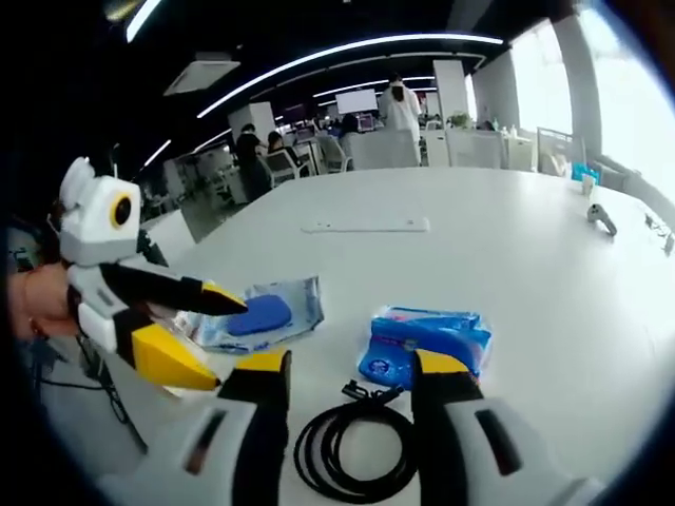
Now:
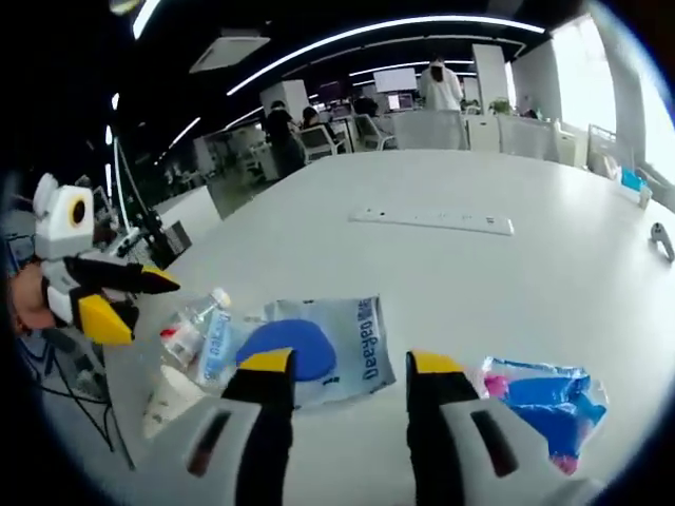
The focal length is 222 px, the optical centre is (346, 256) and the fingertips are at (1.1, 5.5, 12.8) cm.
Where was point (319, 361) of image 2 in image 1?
[280, 316]
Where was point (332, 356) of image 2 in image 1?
[289, 313]
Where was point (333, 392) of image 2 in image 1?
[288, 332]
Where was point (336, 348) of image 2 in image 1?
[292, 308]
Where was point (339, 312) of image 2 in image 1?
[293, 287]
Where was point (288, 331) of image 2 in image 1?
[261, 302]
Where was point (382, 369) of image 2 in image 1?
[317, 313]
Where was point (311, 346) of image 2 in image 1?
[275, 309]
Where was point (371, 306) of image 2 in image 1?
[312, 282]
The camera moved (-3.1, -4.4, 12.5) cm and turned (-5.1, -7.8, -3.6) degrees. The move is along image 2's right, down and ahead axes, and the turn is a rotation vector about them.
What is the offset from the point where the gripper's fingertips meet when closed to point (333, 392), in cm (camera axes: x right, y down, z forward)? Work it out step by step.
Match in image 1: (288, 332)
Lens distortion: too large to triangulate
Depth by eye: about 16.4 cm
Right of the camera: about -1.1 cm
Down from the camera: about 11.7 cm
Offset = (right, down, depth) - fingertips = (-1.1, 11.7, 16.4) - (1.1, 5.5, 12.8) = (-2.2, 6.2, 3.6) cm
Would closing now pinch that exact spot? no
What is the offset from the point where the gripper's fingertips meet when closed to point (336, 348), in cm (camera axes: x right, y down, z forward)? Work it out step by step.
Match in image 1: (292, 308)
Lens distortion: small
Corrected for the turn = (292, 308) rotated by (5.1, 7.8, 3.6) degrees = (321, 284)
Shift in y = 284 - 348 = -64 px
Pixels from centre = 284 - 256 = 28 px
Depth = (focal length * move down - pixels from centre * move ahead) / shift = (222 * (-4.4) - 28 * 12.5) / (-64) = (-976.8 - 350) / (-64) = -1326.8 / (-64) = 20.7 cm
Right of the camera: about -1.0 cm
Down from the camera: about 9.2 cm
Offset = (right, down, depth) - fingertips = (-1.0, 9.2, 20.7) - (1.1, 5.5, 12.8) = (-2.1, 3.7, 7.9) cm
Would closing now pinch that exact spot? no
